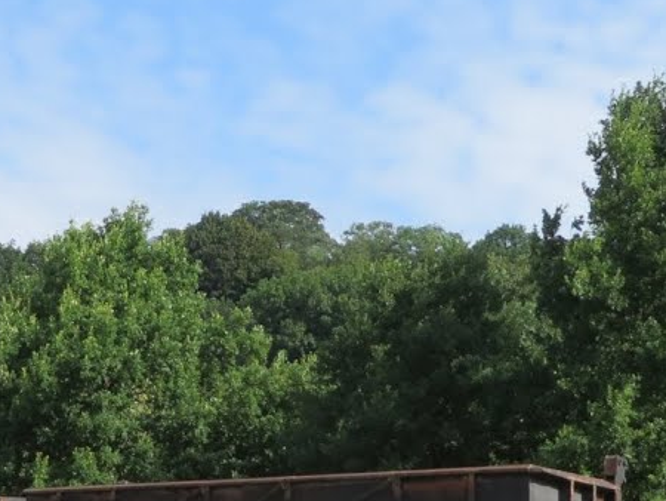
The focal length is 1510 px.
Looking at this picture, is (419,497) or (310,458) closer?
(419,497)

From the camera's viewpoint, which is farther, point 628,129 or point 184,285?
point 184,285

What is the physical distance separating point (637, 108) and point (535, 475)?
39.8ft

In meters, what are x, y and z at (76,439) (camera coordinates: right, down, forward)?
(-6.65, 4.88, 38.51)

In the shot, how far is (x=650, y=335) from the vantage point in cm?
2855

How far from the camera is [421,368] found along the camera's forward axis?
35.4 m

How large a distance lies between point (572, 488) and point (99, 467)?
18.5m

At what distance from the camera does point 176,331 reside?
136 feet

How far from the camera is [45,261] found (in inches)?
1682

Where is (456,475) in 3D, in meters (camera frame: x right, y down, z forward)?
(1.70, 3.08, 20.79)

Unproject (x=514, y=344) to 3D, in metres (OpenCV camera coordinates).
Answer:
(4.03, 2.12, 34.12)

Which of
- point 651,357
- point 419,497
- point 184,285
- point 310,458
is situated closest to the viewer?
point 419,497

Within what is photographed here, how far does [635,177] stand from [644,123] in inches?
101

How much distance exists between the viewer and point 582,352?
29.5m

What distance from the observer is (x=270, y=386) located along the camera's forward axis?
42249 millimetres

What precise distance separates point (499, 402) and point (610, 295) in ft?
16.5

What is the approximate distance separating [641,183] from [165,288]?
17.7 metres

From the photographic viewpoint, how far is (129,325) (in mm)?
40269

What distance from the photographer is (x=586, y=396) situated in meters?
29.1

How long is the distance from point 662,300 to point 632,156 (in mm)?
2817

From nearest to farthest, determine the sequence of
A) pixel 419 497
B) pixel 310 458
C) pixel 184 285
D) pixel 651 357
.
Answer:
pixel 419 497, pixel 651 357, pixel 310 458, pixel 184 285

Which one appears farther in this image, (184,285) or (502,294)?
(184,285)

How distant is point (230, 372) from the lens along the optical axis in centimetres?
4240
